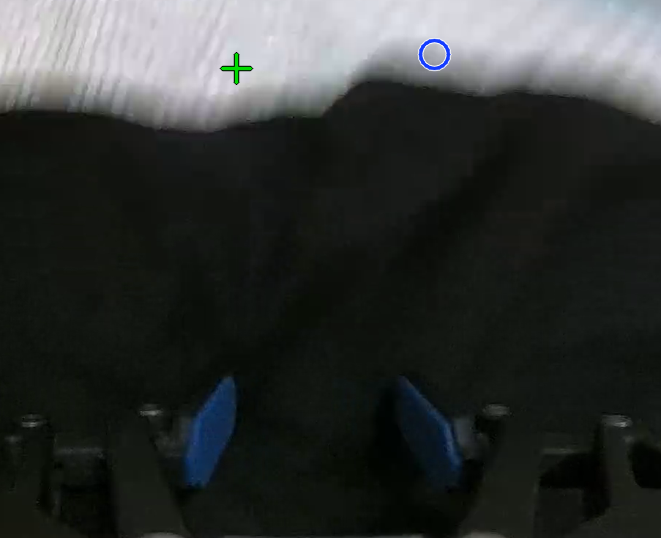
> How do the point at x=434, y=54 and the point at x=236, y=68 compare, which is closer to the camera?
The point at x=236, y=68
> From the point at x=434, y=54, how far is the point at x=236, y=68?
About 4.8 inches
